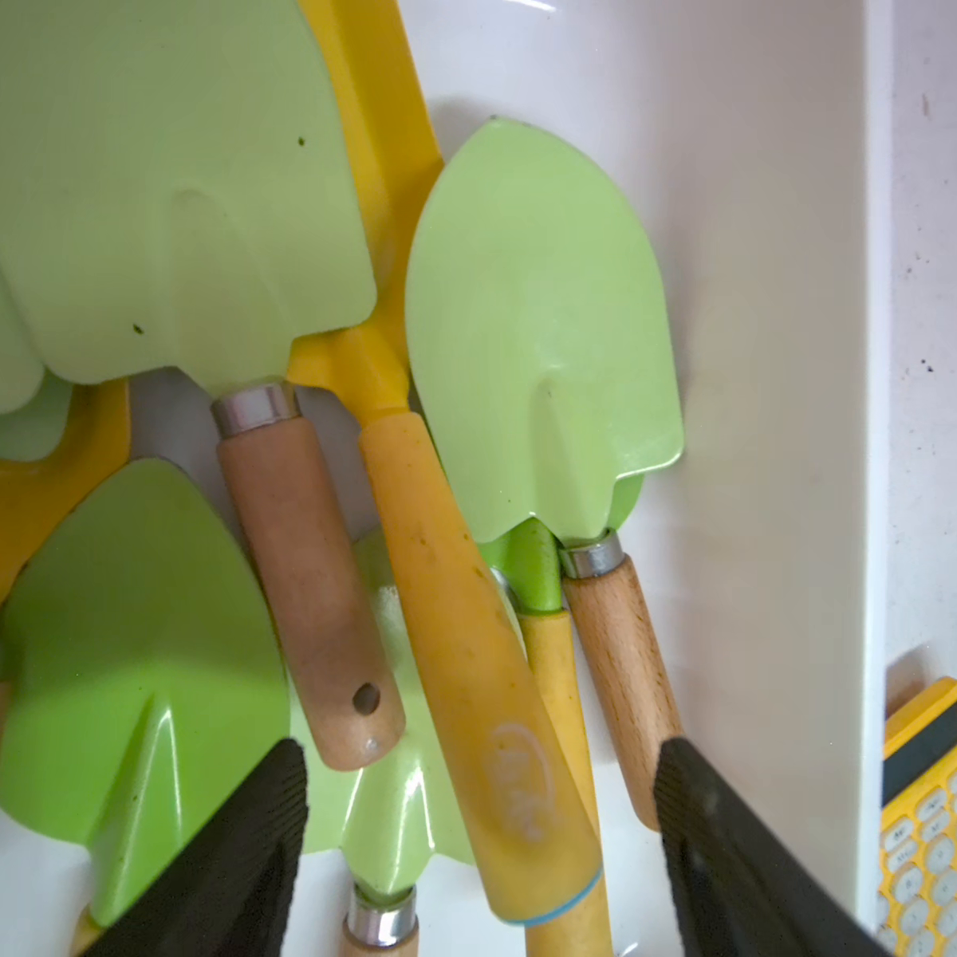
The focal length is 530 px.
Operator: The box near x=781, y=372 - right of the hand or not?
A. No
B. Yes
Robot: B. Yes
Operator: What's the spacing between the jaw tips and the yellow handle near x=458, y=620?
A. 10.9 cm
B. 5.4 cm
C. 2.7 cm
Robot: C. 2.7 cm
Operator: Approach-axis distance from fingertips to the box near x=781, y=372, please.
A. 6.2 cm
B. 4.1 cm
Robot: A. 6.2 cm
